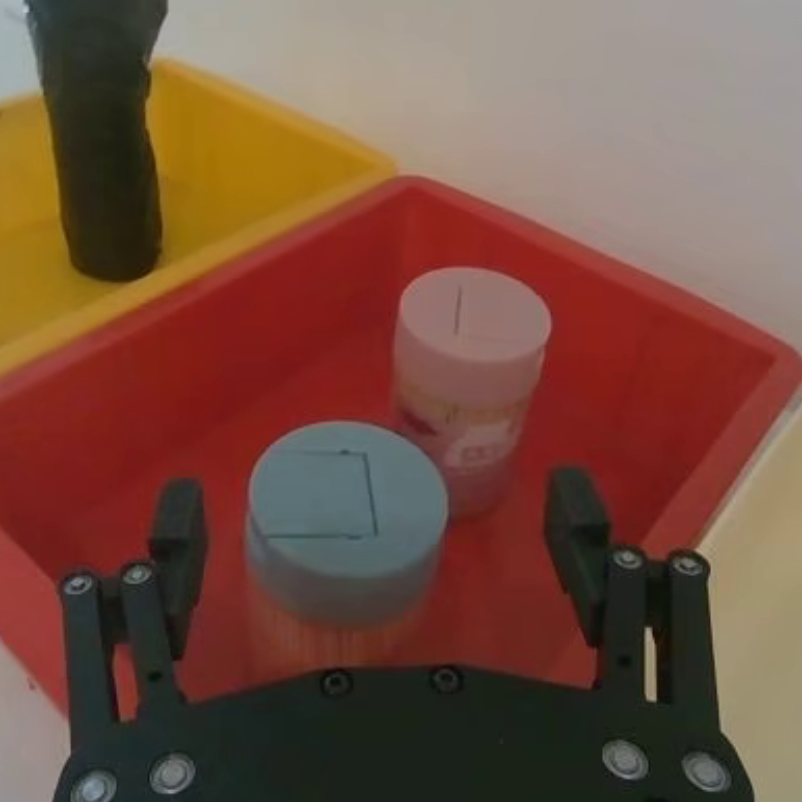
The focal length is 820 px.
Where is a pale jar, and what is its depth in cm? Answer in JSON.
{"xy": [470, 364], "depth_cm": 25.3}
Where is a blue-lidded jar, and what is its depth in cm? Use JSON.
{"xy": [350, 512], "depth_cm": 19.9}
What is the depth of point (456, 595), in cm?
27.9
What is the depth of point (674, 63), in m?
0.341
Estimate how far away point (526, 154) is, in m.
0.410
